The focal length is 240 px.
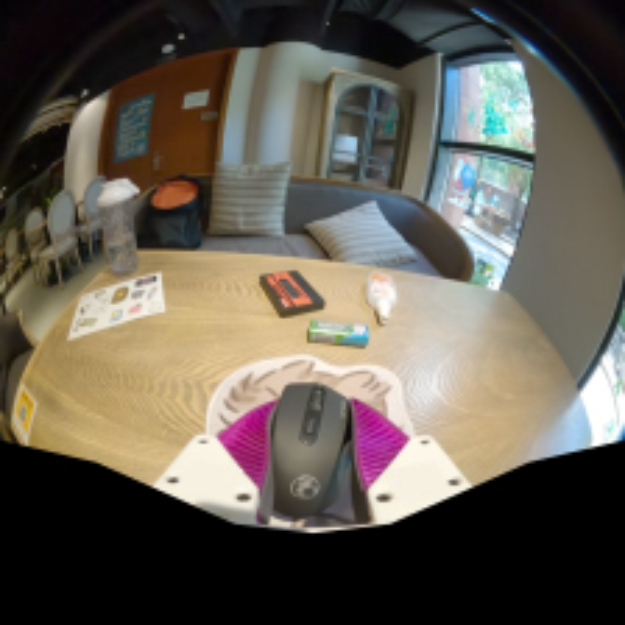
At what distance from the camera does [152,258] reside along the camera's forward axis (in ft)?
1.654

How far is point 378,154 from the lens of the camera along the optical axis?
7.462 ft

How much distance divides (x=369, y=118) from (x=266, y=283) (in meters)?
2.104

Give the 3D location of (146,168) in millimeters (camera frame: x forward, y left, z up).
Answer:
(2030, 2032, 1741)

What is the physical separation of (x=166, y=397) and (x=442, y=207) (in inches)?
86.24

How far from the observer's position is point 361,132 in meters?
1.745

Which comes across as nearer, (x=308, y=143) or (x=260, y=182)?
(x=260, y=182)

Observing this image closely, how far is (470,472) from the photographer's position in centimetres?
18.4

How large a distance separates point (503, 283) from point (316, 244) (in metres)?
1.034

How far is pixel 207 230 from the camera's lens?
121.6 cm

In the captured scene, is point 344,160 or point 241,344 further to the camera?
point 344,160

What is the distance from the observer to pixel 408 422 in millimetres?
248

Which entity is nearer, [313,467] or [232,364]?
[313,467]

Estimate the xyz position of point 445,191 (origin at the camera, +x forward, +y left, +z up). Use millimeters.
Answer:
(1648, -1110, 1012)

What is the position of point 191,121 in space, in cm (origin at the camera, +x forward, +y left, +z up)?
(181.0, 137.2, 214.0)

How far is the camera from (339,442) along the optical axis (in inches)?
4.49

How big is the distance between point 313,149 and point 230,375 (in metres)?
2.580

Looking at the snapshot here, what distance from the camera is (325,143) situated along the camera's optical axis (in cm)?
185.2

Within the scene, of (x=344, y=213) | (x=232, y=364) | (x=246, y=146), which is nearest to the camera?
(x=232, y=364)

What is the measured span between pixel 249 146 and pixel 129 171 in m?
1.647

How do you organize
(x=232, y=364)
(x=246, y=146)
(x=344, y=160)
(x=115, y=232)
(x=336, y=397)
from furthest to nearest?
(x=246, y=146), (x=344, y=160), (x=115, y=232), (x=232, y=364), (x=336, y=397)

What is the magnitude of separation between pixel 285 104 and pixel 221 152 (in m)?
0.852

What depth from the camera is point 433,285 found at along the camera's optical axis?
0.547 meters
